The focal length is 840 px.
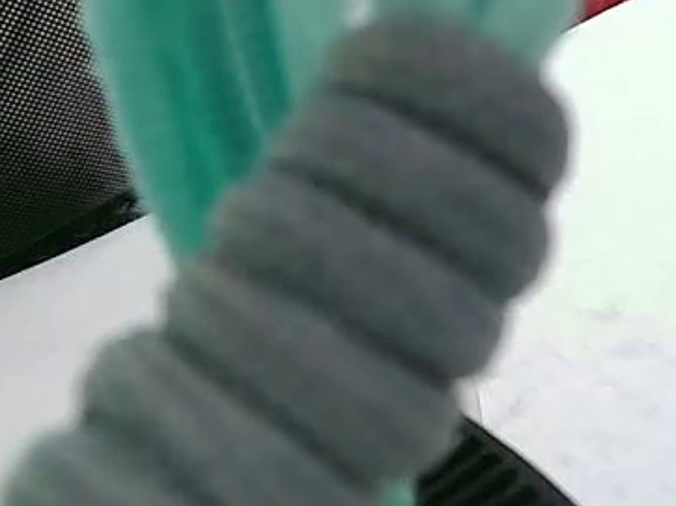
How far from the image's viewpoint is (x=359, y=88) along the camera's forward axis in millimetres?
84

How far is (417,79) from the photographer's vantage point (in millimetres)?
83

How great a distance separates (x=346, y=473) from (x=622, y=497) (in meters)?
0.188

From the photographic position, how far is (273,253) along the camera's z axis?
0.083 meters

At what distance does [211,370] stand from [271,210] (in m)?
0.017

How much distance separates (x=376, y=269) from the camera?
82 millimetres

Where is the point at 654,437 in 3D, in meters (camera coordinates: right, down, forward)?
(0.098, 0.057, 0.258)

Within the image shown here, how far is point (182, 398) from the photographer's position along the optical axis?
0.082m

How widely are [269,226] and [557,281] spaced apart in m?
0.260

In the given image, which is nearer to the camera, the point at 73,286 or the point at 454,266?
the point at 454,266

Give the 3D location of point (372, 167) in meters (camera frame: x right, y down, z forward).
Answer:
(0.003, -0.008, 0.082)

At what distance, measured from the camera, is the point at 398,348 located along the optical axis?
0.273ft

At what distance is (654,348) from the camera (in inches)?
11.28

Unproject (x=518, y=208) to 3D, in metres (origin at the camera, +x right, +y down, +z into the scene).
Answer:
(0.018, -0.005, 0.085)

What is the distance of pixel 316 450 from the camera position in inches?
3.20

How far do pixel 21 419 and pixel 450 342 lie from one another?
300 mm

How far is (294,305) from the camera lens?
0.082 metres

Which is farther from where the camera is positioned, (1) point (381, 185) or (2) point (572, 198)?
(2) point (572, 198)

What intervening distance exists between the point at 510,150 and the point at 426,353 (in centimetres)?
2.2

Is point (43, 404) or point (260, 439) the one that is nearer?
point (260, 439)
